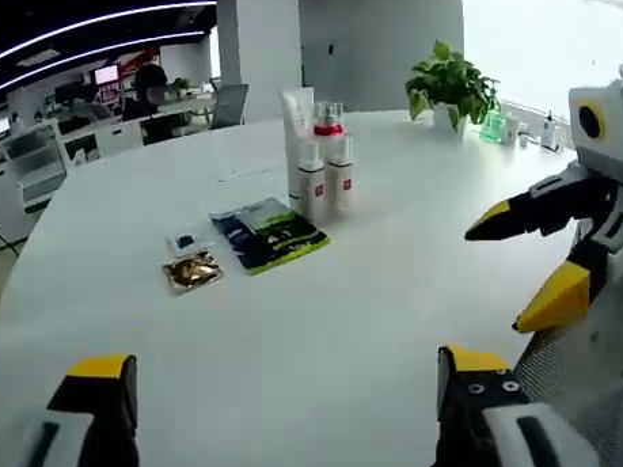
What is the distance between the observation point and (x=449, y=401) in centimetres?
7.5

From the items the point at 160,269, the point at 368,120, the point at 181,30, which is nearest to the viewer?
the point at 160,269

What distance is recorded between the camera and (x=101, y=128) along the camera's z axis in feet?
5.74

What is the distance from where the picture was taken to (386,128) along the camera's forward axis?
1.03 meters

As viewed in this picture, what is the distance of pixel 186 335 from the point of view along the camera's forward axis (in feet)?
0.77

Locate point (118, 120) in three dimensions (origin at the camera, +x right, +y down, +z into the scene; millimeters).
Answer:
(-1639, -969, 1909)

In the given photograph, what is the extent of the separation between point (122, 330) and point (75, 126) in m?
3.16

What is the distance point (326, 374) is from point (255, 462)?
91 millimetres

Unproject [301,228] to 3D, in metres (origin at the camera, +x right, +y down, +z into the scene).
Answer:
(-0.013, -0.006, 0.386)

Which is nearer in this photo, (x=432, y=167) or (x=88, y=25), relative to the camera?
(x=432, y=167)

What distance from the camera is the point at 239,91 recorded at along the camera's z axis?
1.96m

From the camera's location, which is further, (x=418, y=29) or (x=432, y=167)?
(x=418, y=29)

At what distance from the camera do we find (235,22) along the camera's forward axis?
7.125 feet

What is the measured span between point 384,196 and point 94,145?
7.734 feet

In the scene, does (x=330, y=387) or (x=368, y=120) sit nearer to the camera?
(x=330, y=387)

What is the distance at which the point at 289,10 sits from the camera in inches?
91.13

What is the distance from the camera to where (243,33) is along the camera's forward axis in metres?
2.22

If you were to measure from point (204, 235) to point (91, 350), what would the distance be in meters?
0.22

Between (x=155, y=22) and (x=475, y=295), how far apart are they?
19.707 feet

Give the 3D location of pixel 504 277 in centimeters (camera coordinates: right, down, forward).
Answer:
(24.2, 5.7, 29.6)

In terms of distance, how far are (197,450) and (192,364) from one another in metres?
0.08

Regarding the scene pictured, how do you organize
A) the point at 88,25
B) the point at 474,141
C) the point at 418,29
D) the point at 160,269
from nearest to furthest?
the point at 160,269 < the point at 474,141 < the point at 418,29 < the point at 88,25

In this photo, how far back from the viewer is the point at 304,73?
11.314 ft
